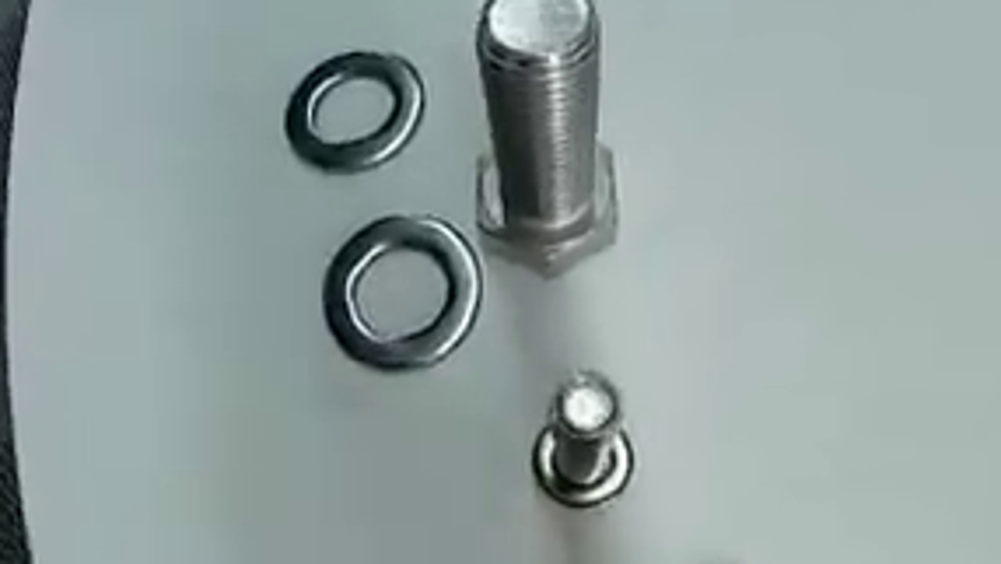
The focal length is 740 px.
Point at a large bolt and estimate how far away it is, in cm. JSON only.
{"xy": [547, 173], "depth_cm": 13.5}
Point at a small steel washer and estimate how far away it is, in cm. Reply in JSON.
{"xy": [393, 75], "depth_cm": 18.4}
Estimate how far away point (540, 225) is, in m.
0.155
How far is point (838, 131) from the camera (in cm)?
17.6
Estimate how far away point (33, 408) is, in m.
0.165
